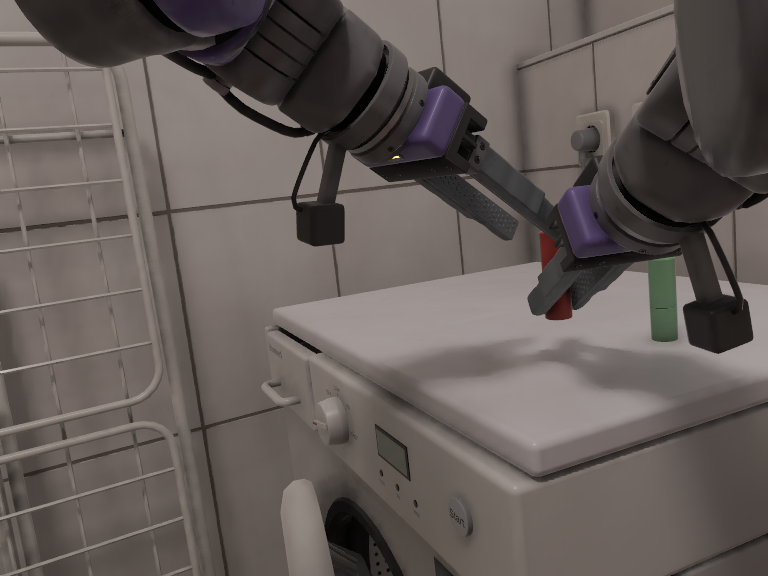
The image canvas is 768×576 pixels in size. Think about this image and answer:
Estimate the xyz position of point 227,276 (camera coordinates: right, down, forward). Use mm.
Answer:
(-237, -17, 1000)

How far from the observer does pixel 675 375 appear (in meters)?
0.455

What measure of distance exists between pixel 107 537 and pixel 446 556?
26.54 inches

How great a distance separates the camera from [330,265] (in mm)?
1079

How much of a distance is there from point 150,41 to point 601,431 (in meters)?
0.312

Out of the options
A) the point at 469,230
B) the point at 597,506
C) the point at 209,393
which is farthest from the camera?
the point at 469,230

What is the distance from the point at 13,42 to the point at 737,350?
804 millimetres

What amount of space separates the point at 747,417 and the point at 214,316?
2.449 feet

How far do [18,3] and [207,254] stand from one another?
0.750 m

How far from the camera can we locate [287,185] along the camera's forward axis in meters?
1.033

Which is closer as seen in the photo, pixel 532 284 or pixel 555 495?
pixel 555 495

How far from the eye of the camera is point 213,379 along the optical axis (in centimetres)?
100.3

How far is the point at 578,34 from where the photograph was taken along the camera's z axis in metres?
1.290

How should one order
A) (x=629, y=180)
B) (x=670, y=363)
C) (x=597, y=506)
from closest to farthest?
(x=629, y=180), (x=597, y=506), (x=670, y=363)

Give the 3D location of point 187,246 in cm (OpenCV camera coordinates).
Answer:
(-28.8, -6.1, 96.8)

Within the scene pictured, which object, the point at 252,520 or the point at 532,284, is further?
the point at 252,520

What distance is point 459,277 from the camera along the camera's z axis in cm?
100.2

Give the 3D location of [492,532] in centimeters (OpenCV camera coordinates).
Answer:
(6.5, 14.7, 39.8)

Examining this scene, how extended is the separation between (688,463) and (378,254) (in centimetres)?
74.6

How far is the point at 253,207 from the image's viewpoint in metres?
1.010

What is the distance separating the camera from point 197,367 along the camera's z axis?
0.990 metres

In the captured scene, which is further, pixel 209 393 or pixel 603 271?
pixel 209 393

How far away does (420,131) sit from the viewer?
382mm
